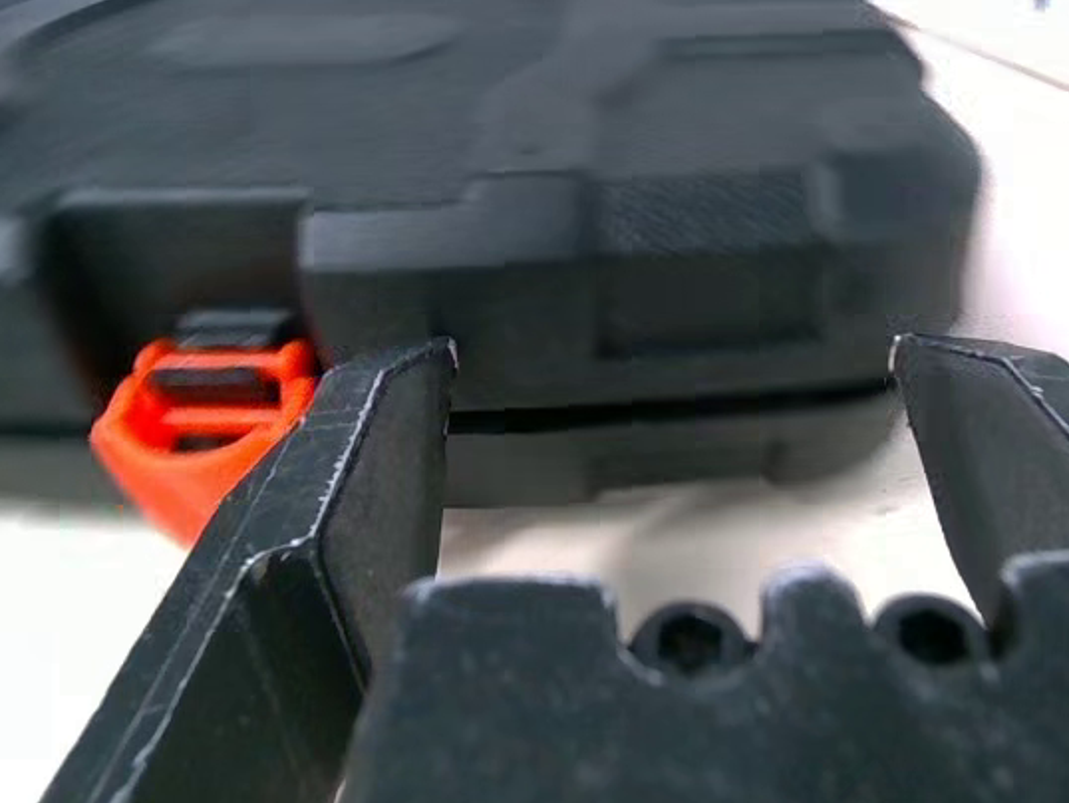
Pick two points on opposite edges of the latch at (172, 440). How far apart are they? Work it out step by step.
Actual span: about 2.8 cm
Opposite edges: (127, 493), (255, 345)
Apparent span = sqrt((255 - 127)^2 + (493 - 345)^2) = 196 px
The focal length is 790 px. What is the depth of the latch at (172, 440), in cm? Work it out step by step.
Distance from the camera = focal length * actual span / apparent span = 790 * 2.8 / 196 = 11.3 cm
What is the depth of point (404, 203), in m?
0.10
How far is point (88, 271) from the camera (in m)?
0.11
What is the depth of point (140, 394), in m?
0.11
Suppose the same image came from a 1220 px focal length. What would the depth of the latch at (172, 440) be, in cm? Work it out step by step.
Distance from the camera = focal length * actual span / apparent span = 1220 * 2.8 / 196 = 17.4 cm
